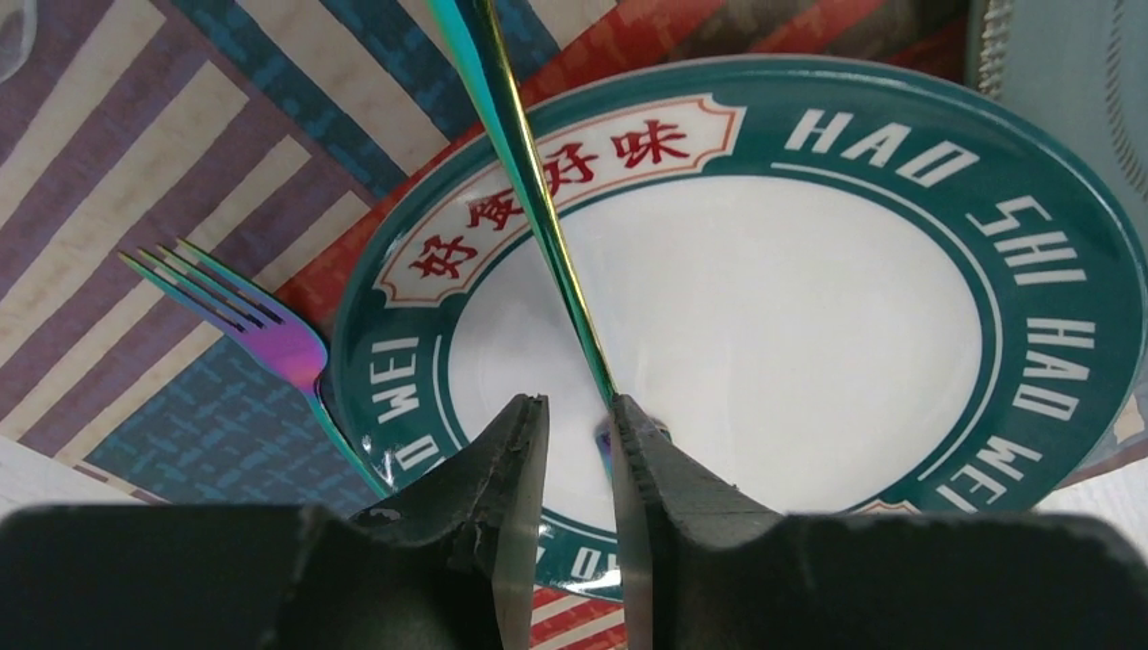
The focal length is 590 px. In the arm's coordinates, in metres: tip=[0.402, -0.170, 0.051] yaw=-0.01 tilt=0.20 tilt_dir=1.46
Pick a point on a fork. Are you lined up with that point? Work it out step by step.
Fork: pixel (268, 331)
Where the gripper would land: (574, 347)
Offset right in the image ≈ -0.087 m
Offset up in the image ≈ 0.004 m
Image right, in the arm's axes = (cos(yaw), sin(yaw)) = (cos(-0.01), sin(-0.01)) = (1.000, -0.010)
Image up, in the arm's axes = (-sin(yaw), cos(yaw)) = (0.010, 1.000)
Move = offset right * image right + offset up * image up = -0.087 * (1.000, -0.010) + 0.004 * (0.010, 1.000) = (-0.087, 0.005) m
New position = tip + move = (0.402, -0.170) + (-0.087, 0.005) = (0.315, -0.165) m
Distance to move = sqrt((-0.087)^2 + 0.005^2) = 0.087 m
Lined up (within 0.02 m)? 0.087 >= 0.02, so no
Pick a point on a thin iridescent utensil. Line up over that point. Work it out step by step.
Thin iridescent utensil: pixel (496, 77)
Where the gripper would land: (574, 347)
Offset right in the image ≈ -0.013 m
Offset up in the image ≈ 0.079 m
Image right, in the arm's axes = (cos(yaw), sin(yaw)) = (cos(-0.01), sin(-0.01)) = (1.000, -0.010)
Image up, in the arm's axes = (-sin(yaw), cos(yaw)) = (0.010, 1.000)
Move = offset right * image right + offset up * image up = -0.013 * (1.000, -0.010) + 0.079 * (0.010, 1.000) = (-0.012, 0.079) m
New position = tip + move = (0.402, -0.170) + (-0.012, 0.079) = (0.390, -0.091) m
Distance to move = sqrt((-0.012)^2 + 0.079^2) = 0.080 m
Already lined up (within 0.02 m)? 0.080 >= 0.02, so no
